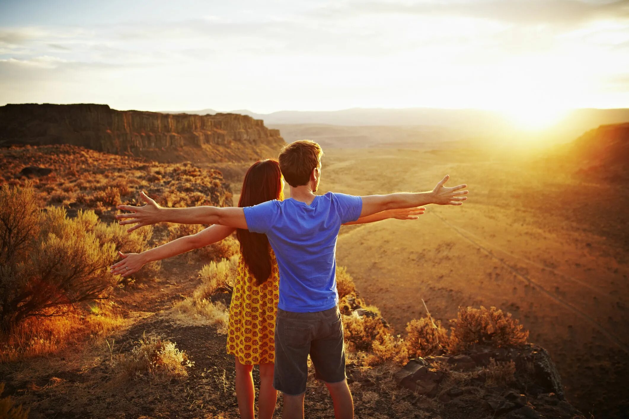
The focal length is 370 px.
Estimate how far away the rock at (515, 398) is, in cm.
415.2
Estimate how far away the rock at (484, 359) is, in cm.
512.5
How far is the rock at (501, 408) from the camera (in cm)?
397.5
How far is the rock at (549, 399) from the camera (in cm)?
434.0
